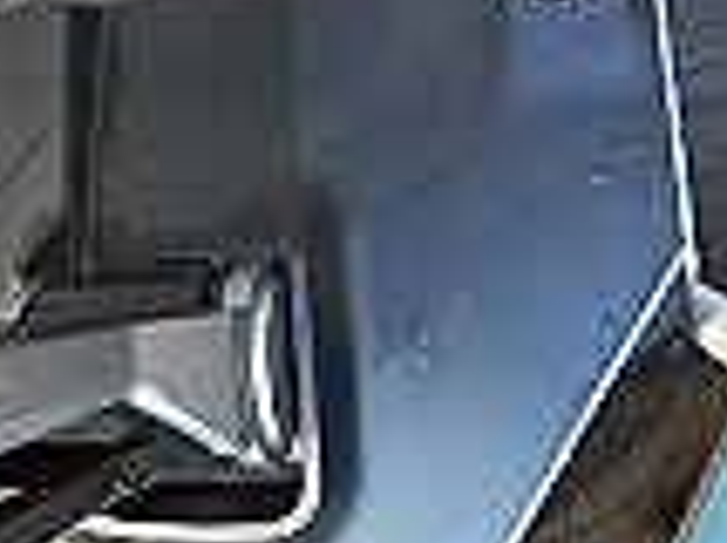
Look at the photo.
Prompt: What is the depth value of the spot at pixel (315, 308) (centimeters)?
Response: It's 39.3cm away.

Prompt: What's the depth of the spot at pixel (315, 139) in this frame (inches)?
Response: It's roughly 16.2in from the lens.

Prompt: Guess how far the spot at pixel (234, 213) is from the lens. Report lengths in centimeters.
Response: I'd say 44.1cm.

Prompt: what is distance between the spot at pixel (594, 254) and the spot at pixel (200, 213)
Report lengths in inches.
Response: It comes to 10.7in.

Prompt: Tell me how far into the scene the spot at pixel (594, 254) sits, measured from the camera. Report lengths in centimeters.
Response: 37.7cm, roughly.

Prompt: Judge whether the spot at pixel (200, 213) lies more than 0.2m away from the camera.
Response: yes

